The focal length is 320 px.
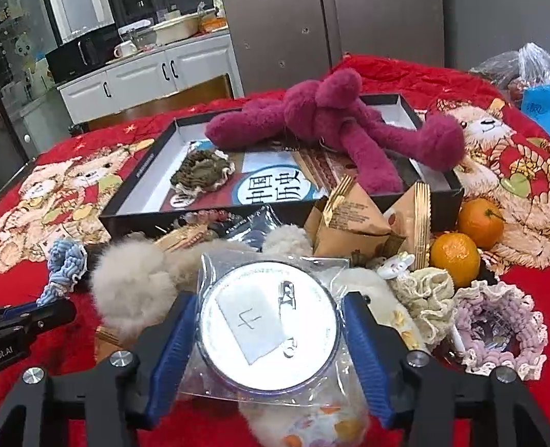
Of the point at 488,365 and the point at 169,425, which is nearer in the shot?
the point at 488,365

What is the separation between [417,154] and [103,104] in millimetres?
2031

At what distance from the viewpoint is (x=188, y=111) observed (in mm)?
525

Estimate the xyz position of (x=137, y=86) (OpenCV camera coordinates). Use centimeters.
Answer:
(-81.9, -81.1, 162.8)

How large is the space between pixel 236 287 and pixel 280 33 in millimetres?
1228

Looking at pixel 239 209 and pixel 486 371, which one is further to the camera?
pixel 239 209

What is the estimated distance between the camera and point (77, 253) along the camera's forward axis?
20.3 cm

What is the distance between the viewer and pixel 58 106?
1.773 meters

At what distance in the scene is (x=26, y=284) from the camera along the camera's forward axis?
26.1 cm

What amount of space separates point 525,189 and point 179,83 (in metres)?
1.764

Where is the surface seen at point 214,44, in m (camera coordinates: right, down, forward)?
(-0.321, -0.953, 1.470)

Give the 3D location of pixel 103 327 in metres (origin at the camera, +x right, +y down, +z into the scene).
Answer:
(-0.098, 0.061, 0.155)

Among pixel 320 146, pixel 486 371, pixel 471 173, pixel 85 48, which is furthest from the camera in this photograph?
pixel 85 48

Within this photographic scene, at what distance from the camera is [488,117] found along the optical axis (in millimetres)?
306

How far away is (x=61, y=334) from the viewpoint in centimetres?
20.7

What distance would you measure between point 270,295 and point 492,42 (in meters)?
1.150

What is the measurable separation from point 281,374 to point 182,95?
703mm

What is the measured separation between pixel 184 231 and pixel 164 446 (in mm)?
147

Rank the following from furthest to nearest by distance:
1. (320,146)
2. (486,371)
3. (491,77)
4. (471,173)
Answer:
1. (491,77)
2. (320,146)
3. (471,173)
4. (486,371)

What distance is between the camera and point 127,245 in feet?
0.550

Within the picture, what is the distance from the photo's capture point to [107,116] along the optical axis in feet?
2.229

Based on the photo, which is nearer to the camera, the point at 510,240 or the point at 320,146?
the point at 510,240

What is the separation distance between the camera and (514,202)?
22.9 cm
